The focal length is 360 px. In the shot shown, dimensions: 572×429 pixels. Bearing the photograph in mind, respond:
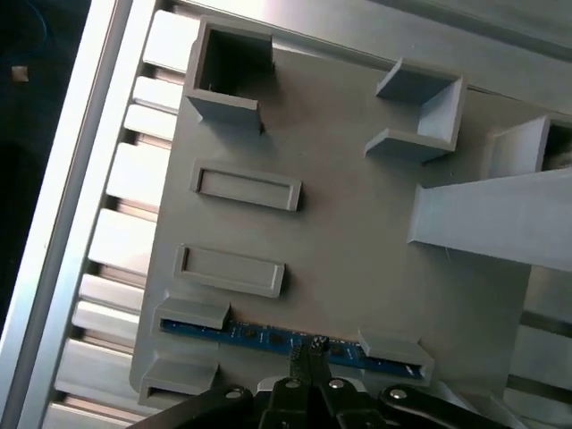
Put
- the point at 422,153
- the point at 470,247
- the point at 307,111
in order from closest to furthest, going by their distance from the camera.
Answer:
the point at 470,247
the point at 422,153
the point at 307,111

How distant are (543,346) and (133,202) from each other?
0.857 ft

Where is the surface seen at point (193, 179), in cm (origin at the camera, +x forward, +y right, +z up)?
(18.8, -4.8, 2.1)

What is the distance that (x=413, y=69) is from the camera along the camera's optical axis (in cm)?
16.3

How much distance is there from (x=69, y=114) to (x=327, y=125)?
0.149 m

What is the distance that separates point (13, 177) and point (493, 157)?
1.236 meters

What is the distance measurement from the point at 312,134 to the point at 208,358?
0.140 meters

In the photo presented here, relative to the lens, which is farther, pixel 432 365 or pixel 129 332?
pixel 129 332

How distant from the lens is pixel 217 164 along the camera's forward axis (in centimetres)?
18.7

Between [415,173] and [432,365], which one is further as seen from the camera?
[415,173]

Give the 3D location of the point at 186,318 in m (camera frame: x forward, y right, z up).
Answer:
(0.177, -0.049, -0.050)

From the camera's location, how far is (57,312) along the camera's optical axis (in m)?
0.205

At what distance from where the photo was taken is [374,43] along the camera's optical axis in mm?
205

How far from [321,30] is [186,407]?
0.656 feet

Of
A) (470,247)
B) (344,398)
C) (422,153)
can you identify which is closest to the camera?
(344,398)

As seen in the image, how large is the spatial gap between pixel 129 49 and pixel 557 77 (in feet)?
0.828

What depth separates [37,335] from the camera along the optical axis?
207mm

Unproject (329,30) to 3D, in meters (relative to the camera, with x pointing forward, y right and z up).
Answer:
(0.204, 0.026, 0.110)

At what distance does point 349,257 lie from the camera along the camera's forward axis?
7.93 inches

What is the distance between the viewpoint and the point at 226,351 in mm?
202

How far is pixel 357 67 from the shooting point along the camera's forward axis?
0.199 metres

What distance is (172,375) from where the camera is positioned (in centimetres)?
18.5
